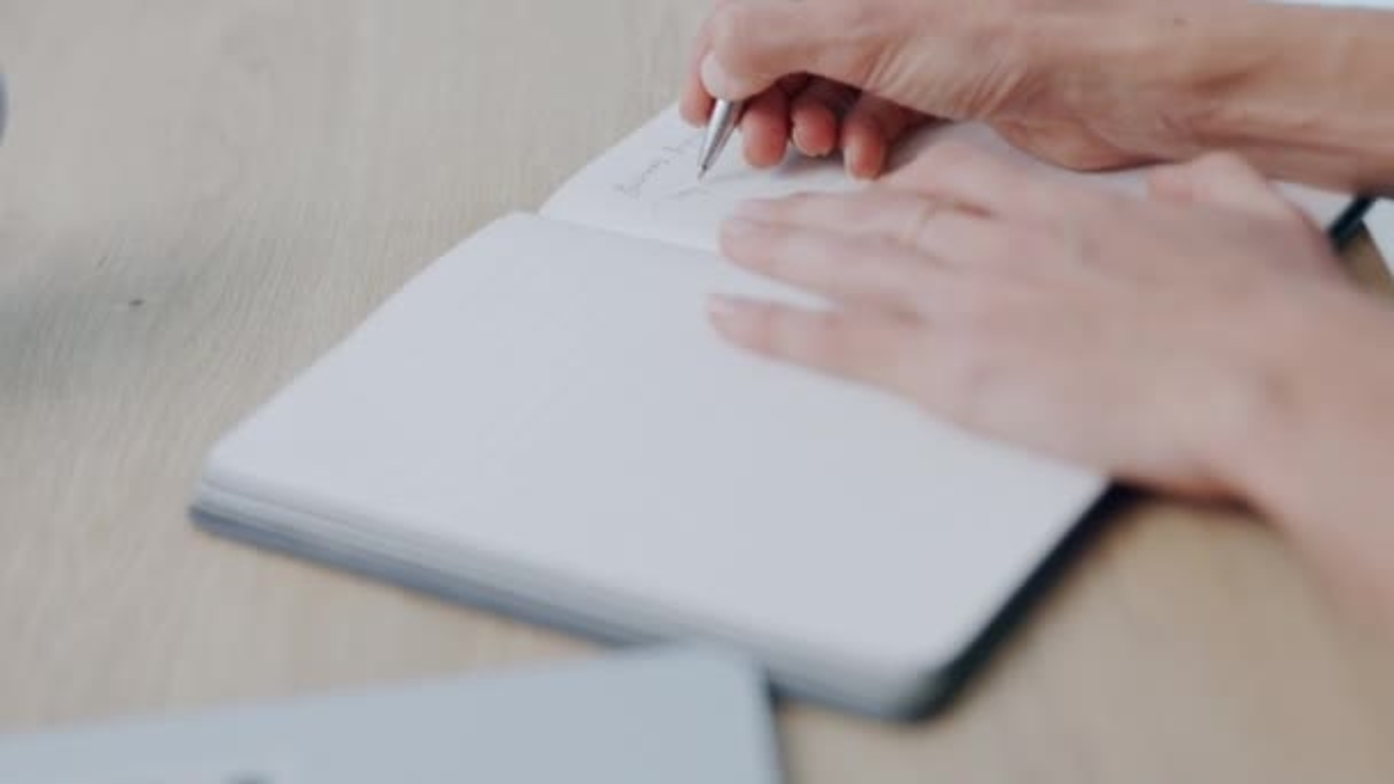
[request] If I'm looking through this camera, how far away is the open notebook (centimeters)?
[reply] 56.4 cm
[request] What's the range from the camera to the spot at (1019, 484) (centimeters)?
[reply] 55.2 cm
[request] Judging from the image, how far is the open notebook near (645, 452) from the spot at (517, 468) (centimeters)?
[reply] 3.1 cm
